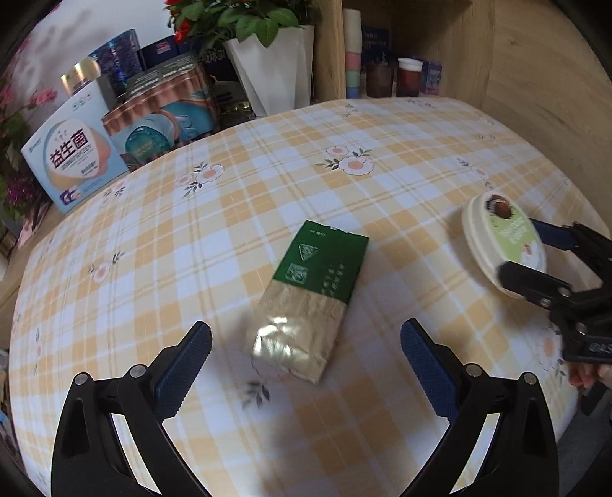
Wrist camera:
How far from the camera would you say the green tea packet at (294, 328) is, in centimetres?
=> Depth: 14 cm.
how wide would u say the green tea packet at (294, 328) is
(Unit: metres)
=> It's about 0.05 m across.
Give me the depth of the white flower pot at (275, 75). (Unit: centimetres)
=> Its depth is about 33 cm.
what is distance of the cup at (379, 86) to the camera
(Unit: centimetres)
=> 44 cm from the camera.
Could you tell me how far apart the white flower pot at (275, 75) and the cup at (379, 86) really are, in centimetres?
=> approx 28 cm
